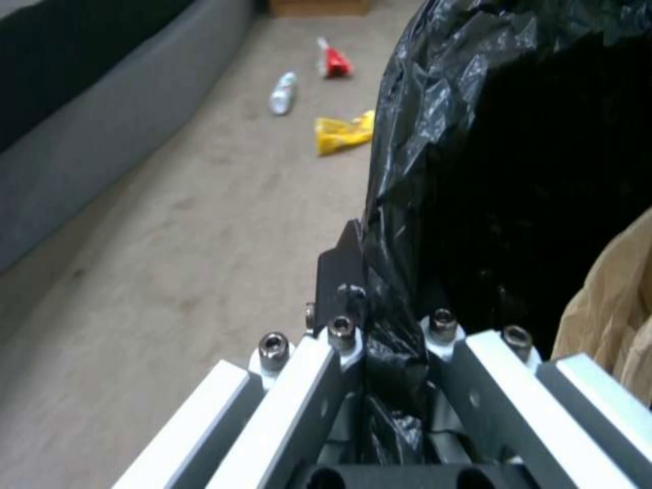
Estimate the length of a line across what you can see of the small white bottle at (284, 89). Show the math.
Real size ~ 12.4 cm
Opposite edges: (276, 114), (290, 71)
Size in pixels = sqrt((290 - 276)**2 + (114 - 71)**2) = 45 px
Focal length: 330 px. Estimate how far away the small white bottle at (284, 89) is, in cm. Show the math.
Distance from the camera = focal length * real size / size in pixels = 330 * 12.4 / 45 = 90.9 cm
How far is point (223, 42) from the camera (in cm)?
105.7
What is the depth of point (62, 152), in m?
0.646
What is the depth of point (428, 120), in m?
0.108
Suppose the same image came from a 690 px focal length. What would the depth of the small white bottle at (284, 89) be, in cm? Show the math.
Distance from the camera = focal length * real size / size in pixels = 690 * 12.4 / 45 = 190.1 cm
